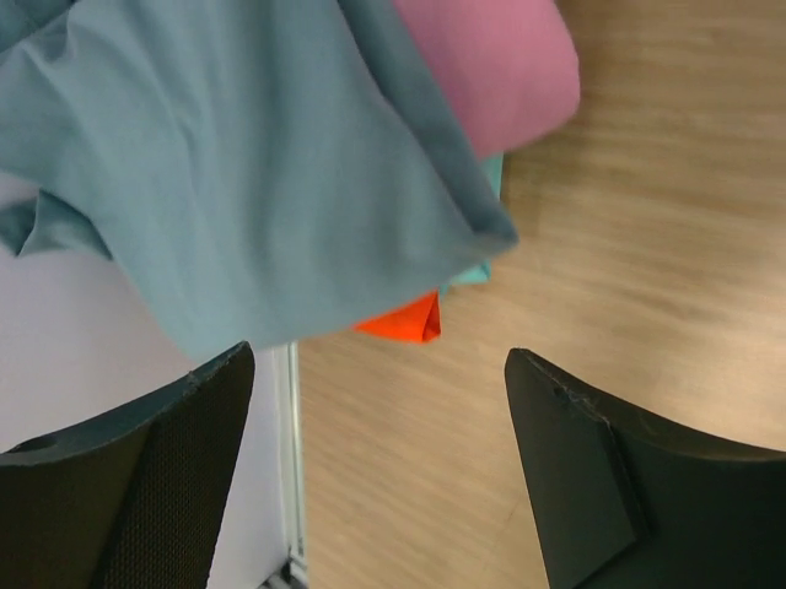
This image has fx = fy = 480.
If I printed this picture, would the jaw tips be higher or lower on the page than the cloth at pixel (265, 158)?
Lower
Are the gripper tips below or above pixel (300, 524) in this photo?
Above
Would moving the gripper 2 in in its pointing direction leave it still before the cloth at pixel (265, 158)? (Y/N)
Y
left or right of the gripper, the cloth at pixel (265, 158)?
Left
